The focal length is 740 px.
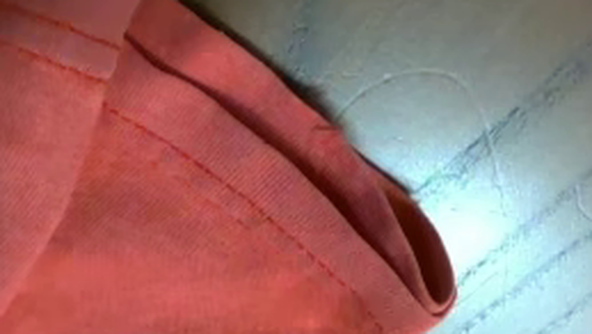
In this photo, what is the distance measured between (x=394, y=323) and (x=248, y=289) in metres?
0.033

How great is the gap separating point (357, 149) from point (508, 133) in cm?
3.1

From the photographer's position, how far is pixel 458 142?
15.7 centimetres

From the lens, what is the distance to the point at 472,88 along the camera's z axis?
152 millimetres

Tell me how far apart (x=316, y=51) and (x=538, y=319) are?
0.282ft

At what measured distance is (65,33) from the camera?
12.2cm

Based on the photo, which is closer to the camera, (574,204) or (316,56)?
(316,56)

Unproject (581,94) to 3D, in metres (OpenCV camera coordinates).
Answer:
(0.057, -0.014, 0.156)

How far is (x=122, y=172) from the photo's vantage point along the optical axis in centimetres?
14.4

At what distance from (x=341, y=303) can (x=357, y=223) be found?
1.9 centimetres

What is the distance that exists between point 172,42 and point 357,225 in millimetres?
54

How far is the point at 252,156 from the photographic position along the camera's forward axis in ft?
0.479

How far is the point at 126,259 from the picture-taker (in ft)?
0.499

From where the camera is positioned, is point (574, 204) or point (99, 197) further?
point (574, 204)

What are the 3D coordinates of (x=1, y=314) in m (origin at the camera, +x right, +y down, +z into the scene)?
(-0.063, 0.032, 0.153)

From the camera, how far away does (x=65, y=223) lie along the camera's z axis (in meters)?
0.146

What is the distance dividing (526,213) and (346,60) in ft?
0.179

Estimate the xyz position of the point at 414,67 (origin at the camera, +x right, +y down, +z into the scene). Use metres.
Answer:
(0.023, -0.019, 0.149)

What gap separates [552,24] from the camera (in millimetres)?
149

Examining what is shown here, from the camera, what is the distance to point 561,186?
16.5cm
